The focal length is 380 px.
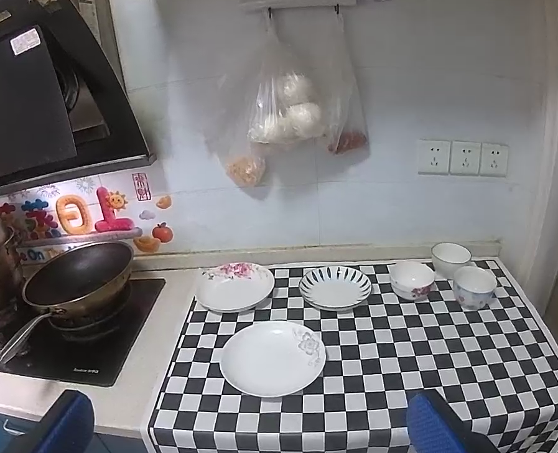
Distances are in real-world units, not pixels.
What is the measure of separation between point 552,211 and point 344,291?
0.59 m

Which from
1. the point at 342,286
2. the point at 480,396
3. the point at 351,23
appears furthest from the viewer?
the point at 342,286

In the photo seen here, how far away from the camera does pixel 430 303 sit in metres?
0.78

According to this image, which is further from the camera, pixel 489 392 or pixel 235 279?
pixel 235 279

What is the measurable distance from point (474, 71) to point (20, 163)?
956mm

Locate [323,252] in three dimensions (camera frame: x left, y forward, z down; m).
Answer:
(-0.111, 0.934, 0.063)

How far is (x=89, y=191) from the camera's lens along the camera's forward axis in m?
0.89

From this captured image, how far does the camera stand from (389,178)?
827mm

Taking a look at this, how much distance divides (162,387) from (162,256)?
421 mm

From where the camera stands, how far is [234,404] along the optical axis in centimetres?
58.2

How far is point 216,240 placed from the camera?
943 mm

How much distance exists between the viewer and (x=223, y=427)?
541 mm

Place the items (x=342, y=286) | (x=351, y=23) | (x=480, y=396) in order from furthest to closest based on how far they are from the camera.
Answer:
(x=342, y=286) > (x=351, y=23) > (x=480, y=396)

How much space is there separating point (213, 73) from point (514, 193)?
0.75m

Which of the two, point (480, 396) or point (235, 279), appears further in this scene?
point (235, 279)

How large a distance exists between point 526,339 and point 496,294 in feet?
0.52

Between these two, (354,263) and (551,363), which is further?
(354,263)

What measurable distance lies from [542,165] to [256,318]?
0.78 meters

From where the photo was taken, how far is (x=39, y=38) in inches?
19.77

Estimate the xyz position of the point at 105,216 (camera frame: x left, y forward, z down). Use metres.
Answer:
(0.454, 0.929, -0.035)

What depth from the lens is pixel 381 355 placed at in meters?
0.66

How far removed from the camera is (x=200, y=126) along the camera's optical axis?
2.600 feet

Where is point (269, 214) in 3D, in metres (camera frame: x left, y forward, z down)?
(0.022, 0.896, -0.029)
